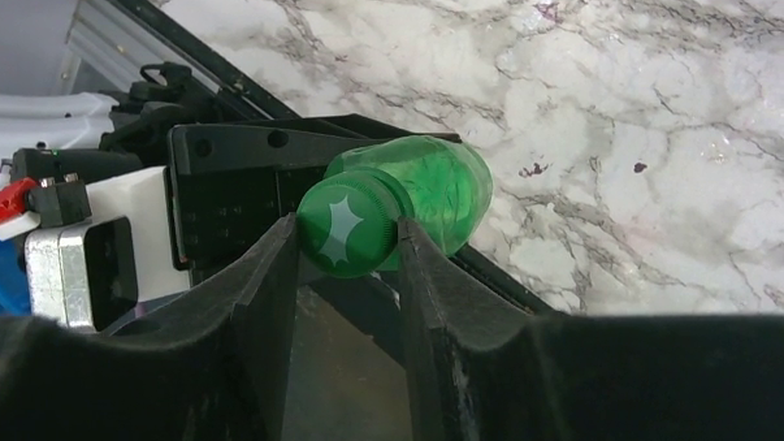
**Question:** To get my fingers lined up with the green bottle, which way and how far do I move sideways?
**Answer:** Something like 1.1 inches right.

**Question:** How deep is the green bottle relative to the fingertips, in the gripper's pointing direction?
**Answer:** 1.3 inches in the pointing direction.

**Question:** how much distance between gripper fingers and the green cap
**Answer:** I'd put it at 0.3 inches.

